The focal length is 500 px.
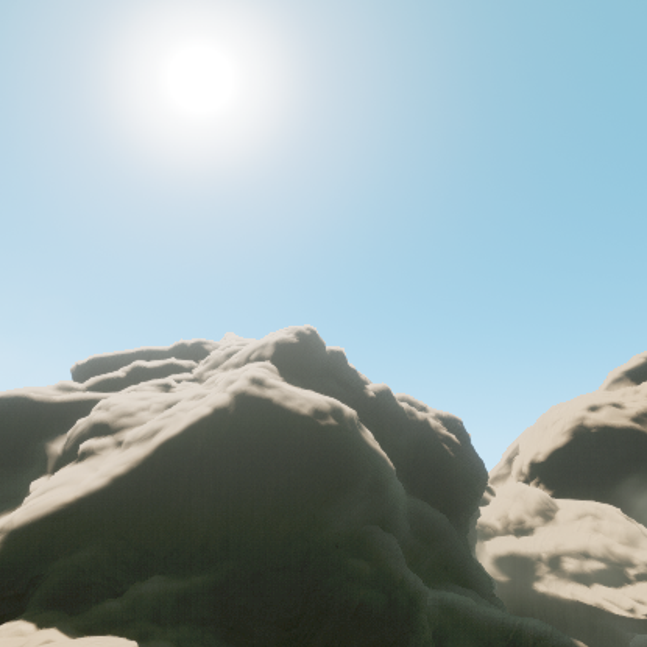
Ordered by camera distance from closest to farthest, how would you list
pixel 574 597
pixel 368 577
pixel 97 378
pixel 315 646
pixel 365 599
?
pixel 315 646 → pixel 365 599 → pixel 368 577 → pixel 97 378 → pixel 574 597

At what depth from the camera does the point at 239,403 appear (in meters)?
34.2

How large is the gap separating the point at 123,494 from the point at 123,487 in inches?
16.3

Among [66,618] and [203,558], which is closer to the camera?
[66,618]

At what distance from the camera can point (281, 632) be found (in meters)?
25.8

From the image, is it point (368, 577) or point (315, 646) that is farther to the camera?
point (368, 577)

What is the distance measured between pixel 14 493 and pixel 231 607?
16.6 meters

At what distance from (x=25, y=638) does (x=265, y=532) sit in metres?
12.4

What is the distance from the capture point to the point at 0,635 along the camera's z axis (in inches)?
785

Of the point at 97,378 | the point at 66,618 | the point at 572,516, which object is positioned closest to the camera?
the point at 66,618

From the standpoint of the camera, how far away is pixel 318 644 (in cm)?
2484

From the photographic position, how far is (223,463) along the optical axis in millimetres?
30980

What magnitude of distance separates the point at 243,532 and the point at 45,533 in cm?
979

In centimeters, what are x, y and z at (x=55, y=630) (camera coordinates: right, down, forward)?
(-1039, 1219, 2026)

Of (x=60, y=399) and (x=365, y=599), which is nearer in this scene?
(x=365, y=599)

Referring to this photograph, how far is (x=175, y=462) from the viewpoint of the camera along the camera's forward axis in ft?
100

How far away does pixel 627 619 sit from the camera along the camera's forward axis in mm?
56907

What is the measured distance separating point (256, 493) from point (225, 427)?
4.94 m

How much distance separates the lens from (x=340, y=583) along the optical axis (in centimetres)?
2760

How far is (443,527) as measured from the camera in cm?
4401

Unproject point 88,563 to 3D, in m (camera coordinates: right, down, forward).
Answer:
(-11.01, 11.56, 24.44)

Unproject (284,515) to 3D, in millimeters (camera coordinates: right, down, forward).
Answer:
(-2164, 11570, 29577)

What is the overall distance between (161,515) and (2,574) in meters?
7.41
